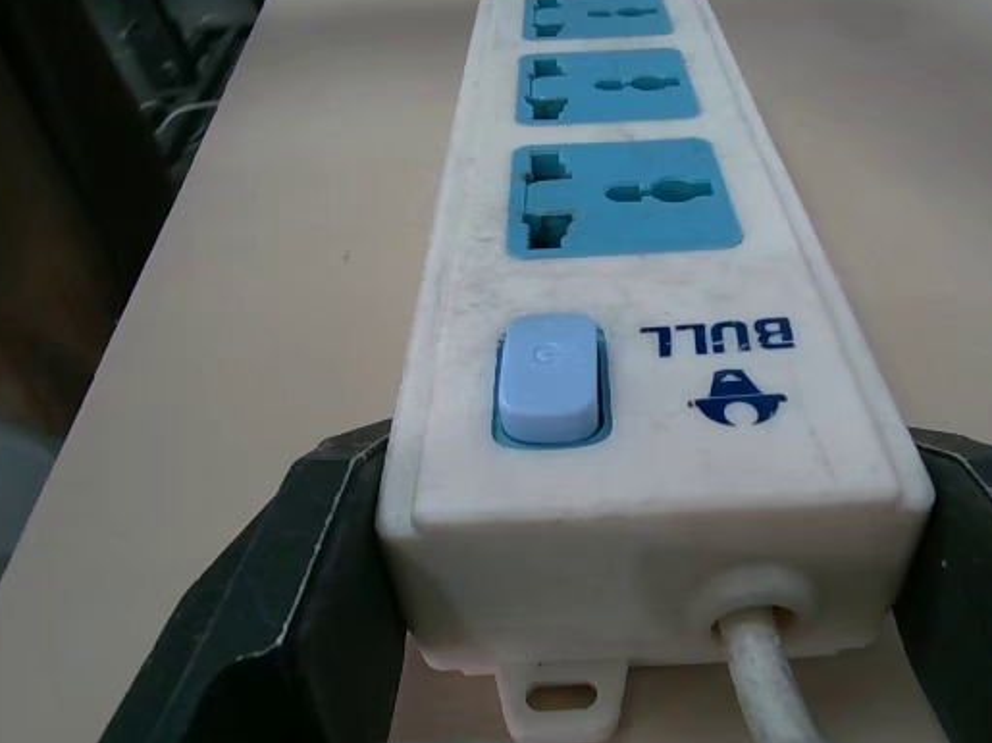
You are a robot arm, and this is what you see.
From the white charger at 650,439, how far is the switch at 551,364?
1.3 centimetres
